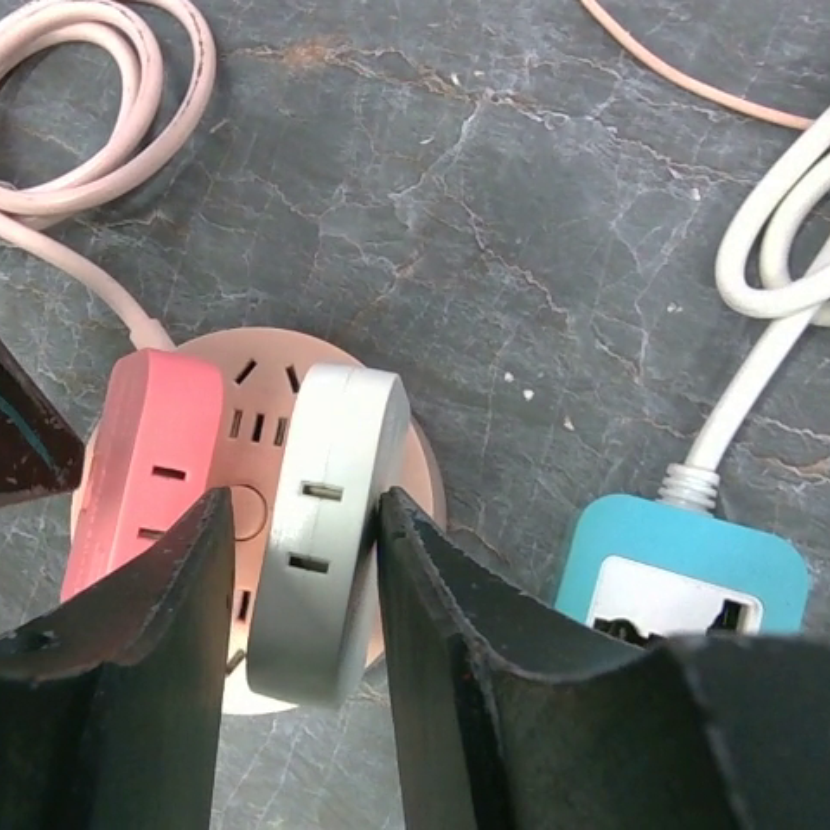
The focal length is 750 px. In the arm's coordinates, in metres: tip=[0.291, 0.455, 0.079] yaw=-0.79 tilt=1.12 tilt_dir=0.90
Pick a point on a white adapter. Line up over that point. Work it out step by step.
White adapter: pixel (313, 614)
Going straight down, the gripper lands at: (304, 501)
Offset right in the image ≈ 0.006 m
Offset up in the image ≈ -0.021 m
Image right, in the arm's axes = (cos(yaw), sin(yaw)) = (cos(-0.79), sin(-0.79)) = (0.704, -0.710)
Image up, in the arm's axes = (-sin(yaw), cos(yaw)) = (0.710, 0.704)
Move = offset right × image right + offset up × image up = 0.006 × (0.704, -0.710) + (-0.021) × (0.710, 0.704) = (-0.011, -0.019) m
Target = tip + move = (0.291, 0.455) + (-0.011, -0.019) = (0.280, 0.436) m
Length of the move = √((-0.011)² + (-0.019)²) = 0.022 m
Lined up already (within 0.02 m)? 0.022 ≥ 0.02, so no
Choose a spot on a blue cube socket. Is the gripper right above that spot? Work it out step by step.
Blue cube socket: pixel (675, 571)
Going straight down, the gripper lands at: (304, 501)
Offset right in the image ≈ 0.074 m
Offset up in the image ≈ -0.014 m
Image right, in the arm's axes = (cos(yaw), sin(yaw)) = (cos(-0.79), sin(-0.79)) = (0.704, -0.710)
Image up, in the arm's axes = (-sin(yaw), cos(yaw)) = (0.710, 0.704)
Move = offset right × image right + offset up × image up = 0.074 × (0.704, -0.710) + (-0.014) × (0.710, 0.704) = (0.042, -0.062) m
Target = tip + move = (0.291, 0.455) + (0.042, -0.062) = (0.333, 0.393) m
Length of the move = √(0.042² + (-0.062)²) = 0.075 m
Lined up (within 0.02 m)? 0.075 ≥ 0.02, so no
